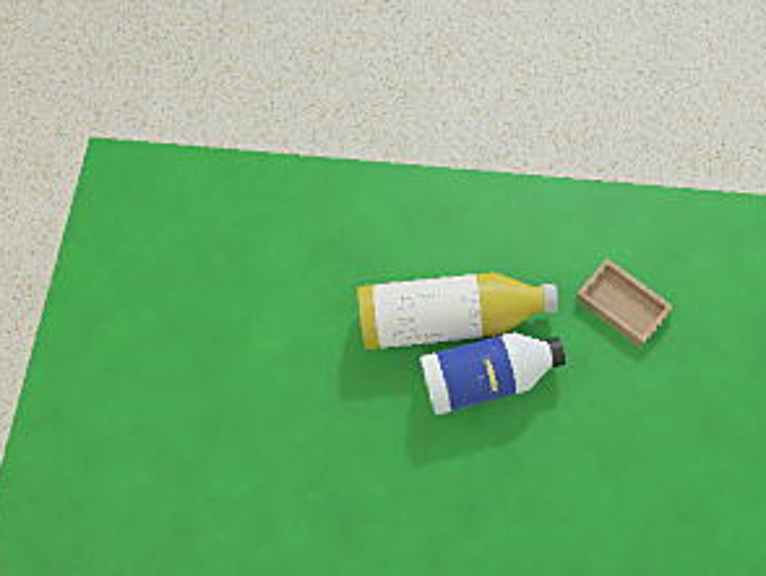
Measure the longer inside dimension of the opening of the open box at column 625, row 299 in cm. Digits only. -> 8
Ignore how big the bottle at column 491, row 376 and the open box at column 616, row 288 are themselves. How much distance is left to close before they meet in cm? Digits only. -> 6
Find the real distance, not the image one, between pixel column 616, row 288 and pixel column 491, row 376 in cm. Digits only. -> 19
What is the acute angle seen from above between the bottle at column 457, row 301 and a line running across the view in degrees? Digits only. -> 4
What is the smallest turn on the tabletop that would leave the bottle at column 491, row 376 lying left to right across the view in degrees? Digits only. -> 14
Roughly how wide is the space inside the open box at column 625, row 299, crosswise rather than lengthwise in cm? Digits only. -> 4
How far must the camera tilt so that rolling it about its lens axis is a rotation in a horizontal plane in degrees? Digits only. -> 24
